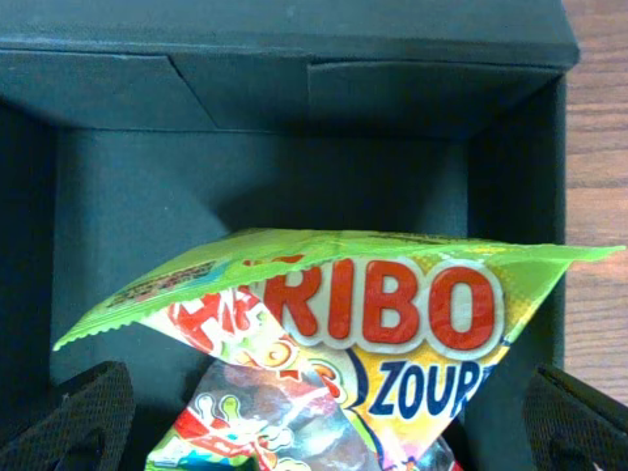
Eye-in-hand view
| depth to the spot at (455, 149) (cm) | 20 |
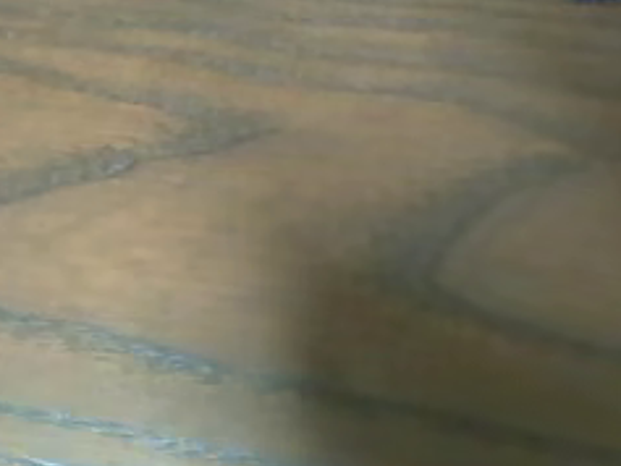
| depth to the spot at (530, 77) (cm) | 22 |
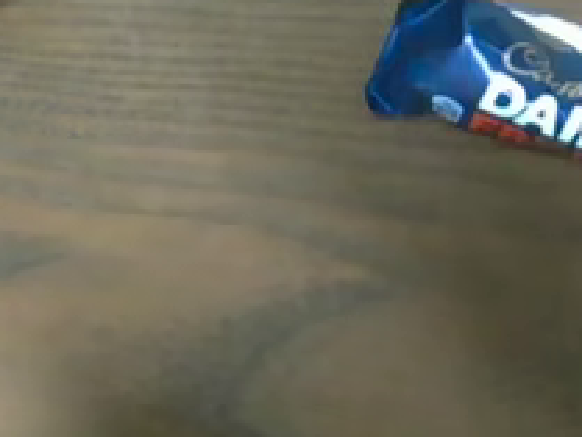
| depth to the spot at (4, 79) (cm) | 24 |
